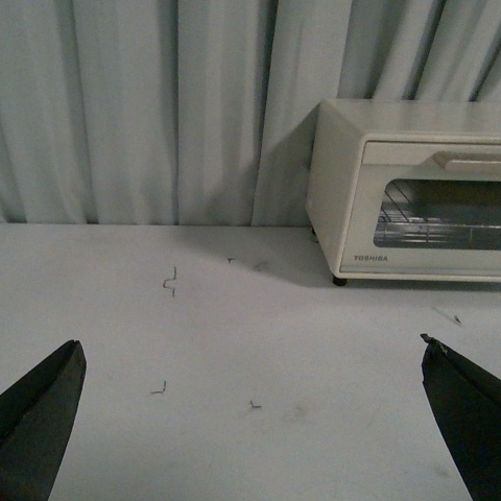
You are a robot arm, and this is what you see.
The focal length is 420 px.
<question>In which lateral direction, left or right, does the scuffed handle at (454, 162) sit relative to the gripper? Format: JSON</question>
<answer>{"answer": "right"}</answer>
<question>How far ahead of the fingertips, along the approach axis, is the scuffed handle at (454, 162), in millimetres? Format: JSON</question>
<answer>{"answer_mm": 335}</answer>
